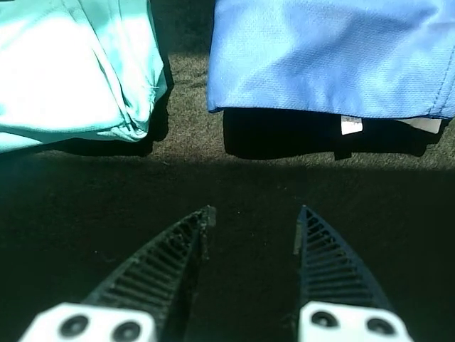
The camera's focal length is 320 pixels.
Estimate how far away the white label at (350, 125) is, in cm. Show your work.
Actual size: about 1.5 cm
Edges: (340, 125), (362, 125)
Apparent size = 362 - 340 = 22 px
Depth = focal length * actual size / apparent size = 320 * 1.5 / 22 = 21.8 cm
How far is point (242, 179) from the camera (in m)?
0.248
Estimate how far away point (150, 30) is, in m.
0.219
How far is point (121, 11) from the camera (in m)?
0.218
